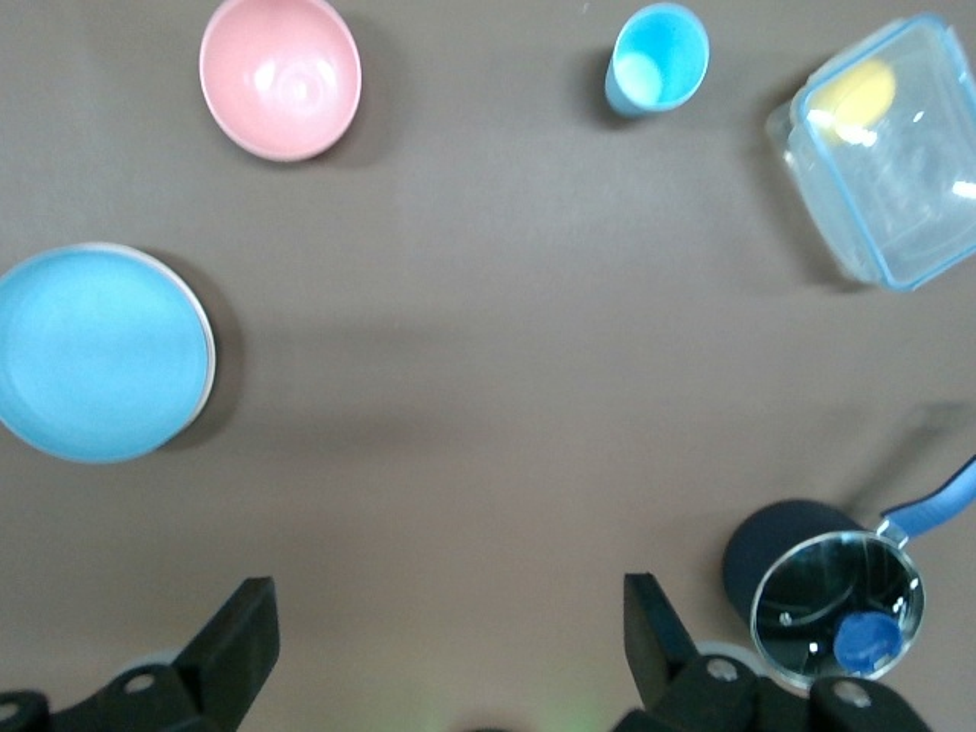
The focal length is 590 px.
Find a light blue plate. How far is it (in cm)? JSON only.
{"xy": [107, 339], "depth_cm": 56.9}
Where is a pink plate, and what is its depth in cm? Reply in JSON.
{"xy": [279, 60], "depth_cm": 52.4}
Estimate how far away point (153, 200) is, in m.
0.56
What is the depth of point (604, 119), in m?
0.56
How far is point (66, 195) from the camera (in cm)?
56.2
